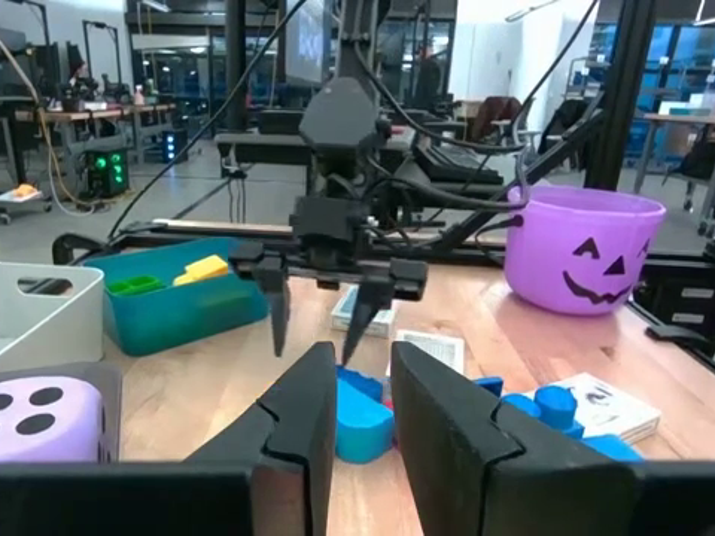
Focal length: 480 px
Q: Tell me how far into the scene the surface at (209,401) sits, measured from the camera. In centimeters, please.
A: It's about 39.1 cm away.
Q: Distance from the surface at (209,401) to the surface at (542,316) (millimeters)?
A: Around 405 mm.
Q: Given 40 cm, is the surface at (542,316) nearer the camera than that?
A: No
